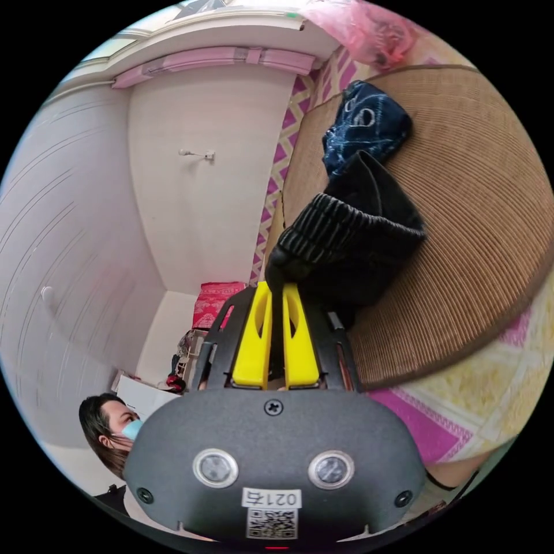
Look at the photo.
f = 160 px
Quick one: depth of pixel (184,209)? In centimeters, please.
206.3 cm

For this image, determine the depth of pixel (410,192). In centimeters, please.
20.5 cm

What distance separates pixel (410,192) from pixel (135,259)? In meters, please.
3.521 m

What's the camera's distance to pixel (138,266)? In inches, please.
92.9 in

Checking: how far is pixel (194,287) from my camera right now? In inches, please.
136.1 in

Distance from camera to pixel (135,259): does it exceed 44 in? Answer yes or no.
Yes

